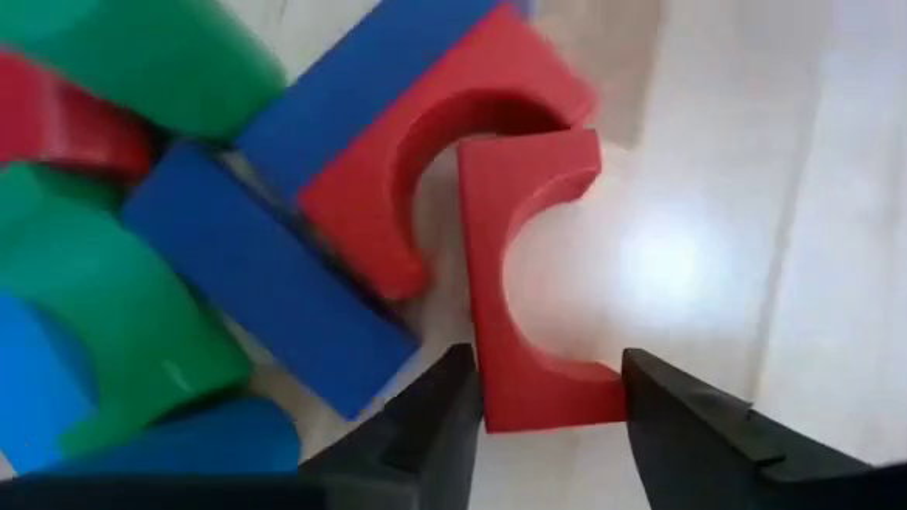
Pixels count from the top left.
Which direction, left or right, would the red arch block at 67,130 need to go to end up on the other side of the red curved block at 529,172 as seen by the camera? Answer: right
To group a napkin with the green cylinder at 166,56, which side of the photo, left or right, should it be placed on? Answer: left
